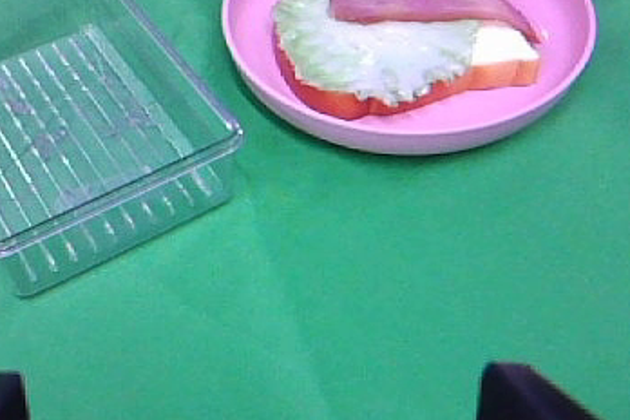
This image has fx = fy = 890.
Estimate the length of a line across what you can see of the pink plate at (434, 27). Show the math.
Physical span ≈ 20.6 cm
Edges: (223, 27), (594, 27)
Span in the image = 594 - 223 = 371 px
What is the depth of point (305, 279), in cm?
43.2
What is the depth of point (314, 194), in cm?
46.6
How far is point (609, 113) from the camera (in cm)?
49.6
